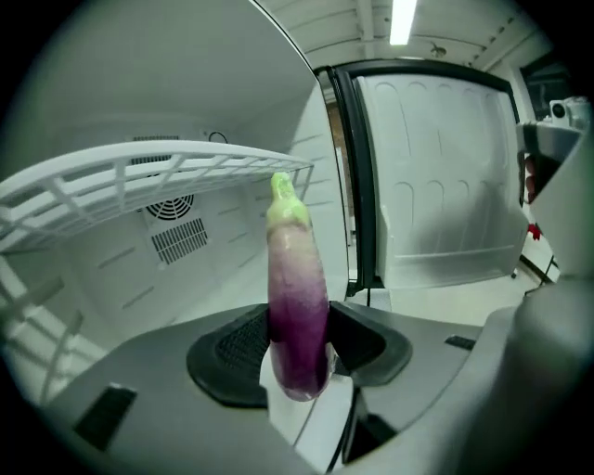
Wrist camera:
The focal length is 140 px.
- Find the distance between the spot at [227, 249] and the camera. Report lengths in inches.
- The depth is 10.5 in.
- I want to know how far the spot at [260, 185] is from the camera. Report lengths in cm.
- It's roughly 29.7 cm from the lens.
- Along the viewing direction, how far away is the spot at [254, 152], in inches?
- Roughly 4.5 in from the viewpoint.
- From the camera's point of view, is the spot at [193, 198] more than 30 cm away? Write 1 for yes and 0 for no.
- 0
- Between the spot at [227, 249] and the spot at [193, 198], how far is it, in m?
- Roughly 0.117 m in a straight line.
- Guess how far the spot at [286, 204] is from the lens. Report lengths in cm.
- About 8.6 cm.
